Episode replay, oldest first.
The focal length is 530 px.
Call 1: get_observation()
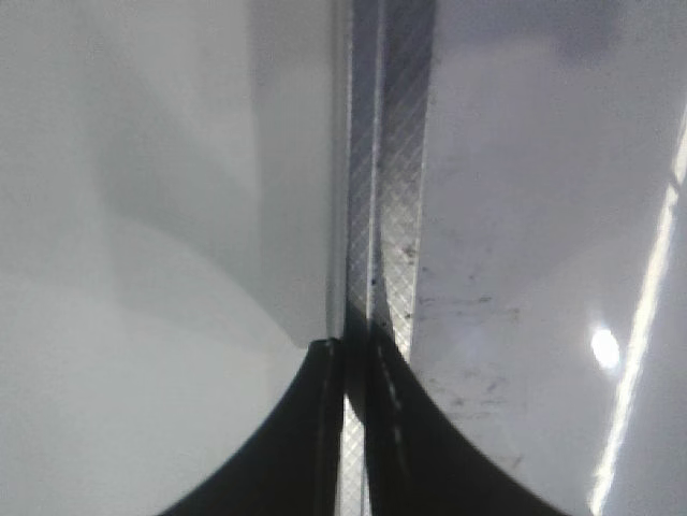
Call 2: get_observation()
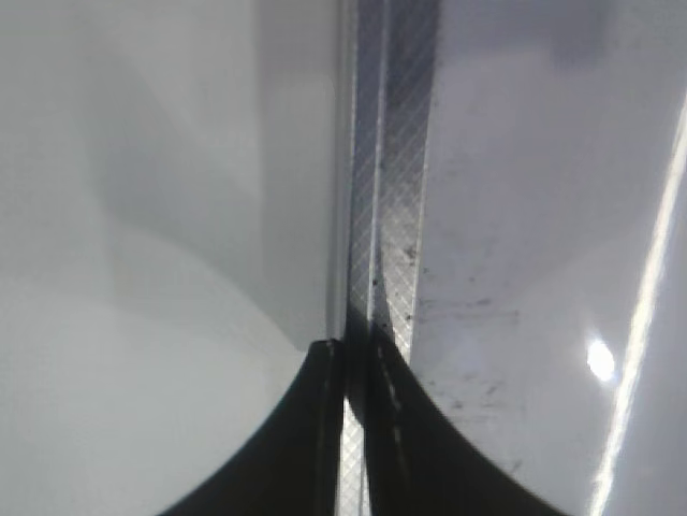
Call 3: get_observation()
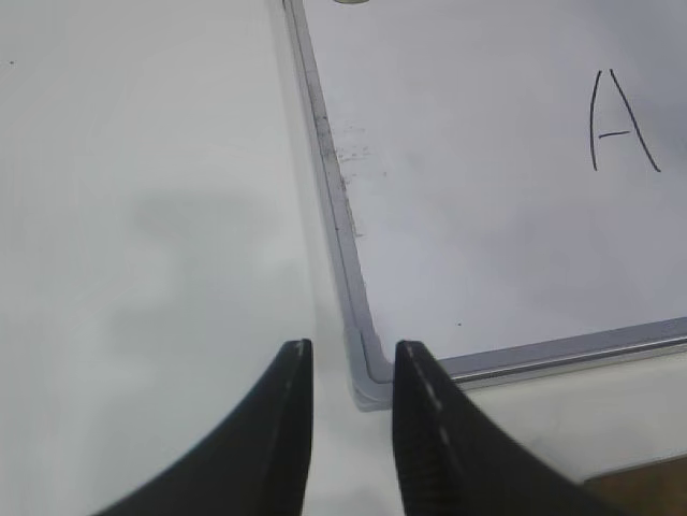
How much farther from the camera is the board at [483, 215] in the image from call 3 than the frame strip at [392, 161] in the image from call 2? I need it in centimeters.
25.3 centimeters
